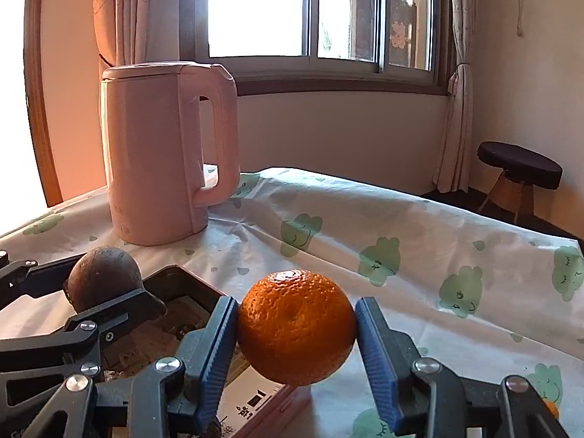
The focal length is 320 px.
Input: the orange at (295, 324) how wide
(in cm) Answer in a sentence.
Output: It measures about 4.2 centimetres.
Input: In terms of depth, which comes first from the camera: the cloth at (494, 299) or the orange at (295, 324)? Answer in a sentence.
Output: The nearer one is the orange.
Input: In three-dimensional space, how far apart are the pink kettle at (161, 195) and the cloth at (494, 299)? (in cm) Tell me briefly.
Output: Approximately 37.9 centimetres.
